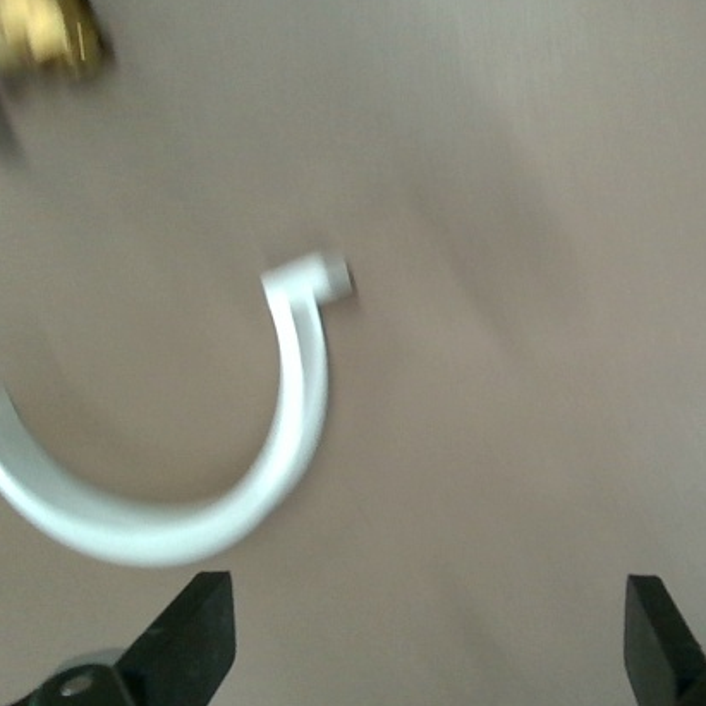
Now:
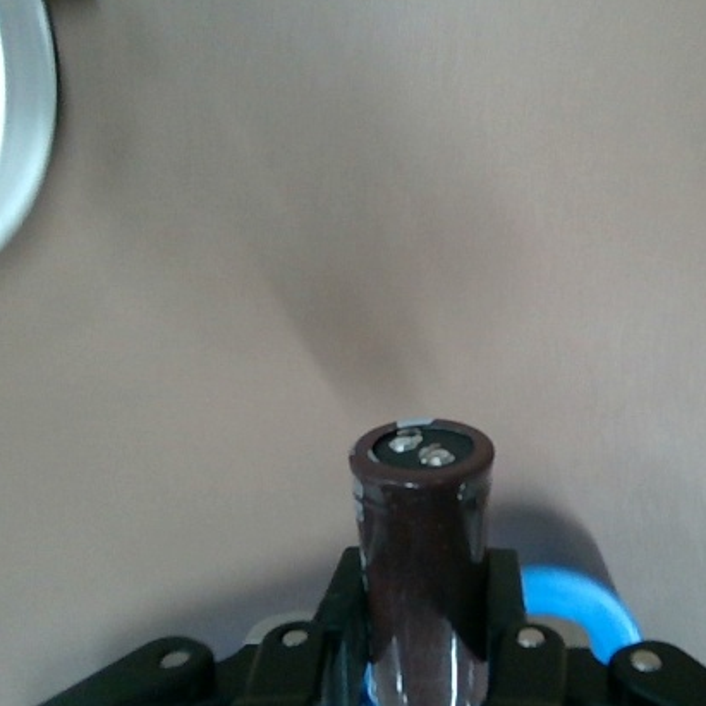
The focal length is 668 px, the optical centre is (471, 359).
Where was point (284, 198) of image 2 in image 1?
[519, 451]
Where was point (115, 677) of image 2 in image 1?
on the gripper
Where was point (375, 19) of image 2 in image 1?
[599, 306]
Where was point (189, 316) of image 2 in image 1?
[434, 547]
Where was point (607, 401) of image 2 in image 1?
out of view
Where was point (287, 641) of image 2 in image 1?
on the gripper
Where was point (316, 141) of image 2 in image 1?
[548, 405]
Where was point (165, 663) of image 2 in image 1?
on the gripper
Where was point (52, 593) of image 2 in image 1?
out of view
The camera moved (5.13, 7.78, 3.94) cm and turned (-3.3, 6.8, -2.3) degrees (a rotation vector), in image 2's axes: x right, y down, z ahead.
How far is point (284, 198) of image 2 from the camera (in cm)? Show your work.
In image 1: (519, 451)
Lens distortion: small
With the camera's turn undone = (519, 451) rotated by (3.3, -6.8, 2.3) degrees = (437, 412)
Parallax in y = 412 − 198 = 214 px
Pixels from centre = 412 − 359 = 53 px
Depth = (focal length × move down − pixels from centre × move ahead) / parallax = (668 × 7.78 − 53 × 3.94) / 214 = (5197.04 − 208.82) / 214 = 4988.22 / 214 = 23.3 cm
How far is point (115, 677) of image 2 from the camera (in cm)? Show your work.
In image 1: it moves with the camera, so can't triangulate
Estimated depth ≈ 10.7 cm
